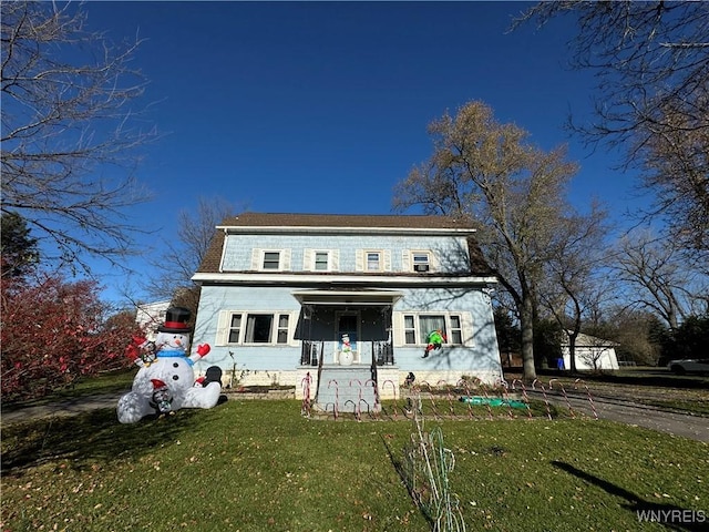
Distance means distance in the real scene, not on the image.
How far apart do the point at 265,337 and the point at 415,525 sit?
10.6 m

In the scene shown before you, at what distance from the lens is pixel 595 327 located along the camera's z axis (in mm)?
29328

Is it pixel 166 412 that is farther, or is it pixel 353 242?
pixel 353 242

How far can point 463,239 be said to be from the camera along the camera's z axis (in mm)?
15422

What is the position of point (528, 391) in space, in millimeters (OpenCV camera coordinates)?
(7552, 5443, 13016)

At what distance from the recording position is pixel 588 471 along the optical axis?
5.20 metres

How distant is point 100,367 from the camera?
477 cm

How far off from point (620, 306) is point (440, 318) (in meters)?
25.3

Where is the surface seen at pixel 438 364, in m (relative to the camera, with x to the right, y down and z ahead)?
(3.66, 4.29, 13.16)

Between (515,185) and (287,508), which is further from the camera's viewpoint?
(515,185)

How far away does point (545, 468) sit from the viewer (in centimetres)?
535

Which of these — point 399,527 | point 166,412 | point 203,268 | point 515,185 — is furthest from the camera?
point 515,185

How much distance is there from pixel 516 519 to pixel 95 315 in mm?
7363

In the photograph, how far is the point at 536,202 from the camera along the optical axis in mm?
16719

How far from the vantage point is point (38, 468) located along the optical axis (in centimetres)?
552

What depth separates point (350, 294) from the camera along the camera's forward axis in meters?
12.0

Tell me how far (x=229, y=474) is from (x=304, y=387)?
566cm

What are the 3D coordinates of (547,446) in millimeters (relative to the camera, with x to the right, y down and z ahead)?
(4088, 3807, 6359)

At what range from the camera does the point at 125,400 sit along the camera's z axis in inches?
313

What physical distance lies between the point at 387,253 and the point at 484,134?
32.7ft

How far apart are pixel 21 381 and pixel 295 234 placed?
11787 mm

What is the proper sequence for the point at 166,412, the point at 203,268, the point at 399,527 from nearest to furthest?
the point at 399,527 → the point at 166,412 → the point at 203,268

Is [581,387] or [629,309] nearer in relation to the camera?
[581,387]
